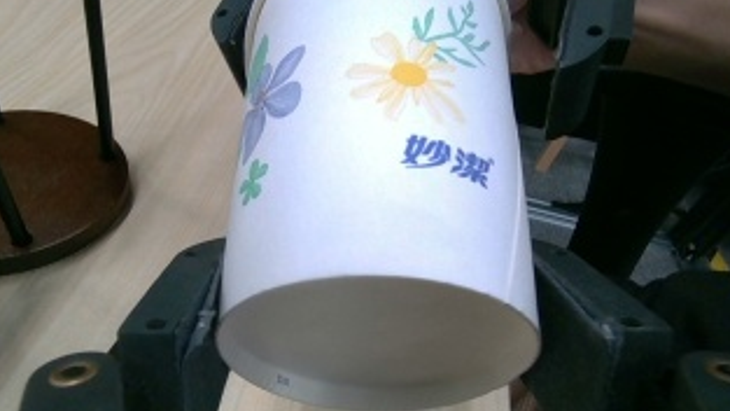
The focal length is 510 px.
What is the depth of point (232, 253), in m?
0.075
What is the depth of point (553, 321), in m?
0.075
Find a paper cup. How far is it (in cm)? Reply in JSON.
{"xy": [376, 185], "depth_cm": 6.5}
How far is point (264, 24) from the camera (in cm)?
9.2
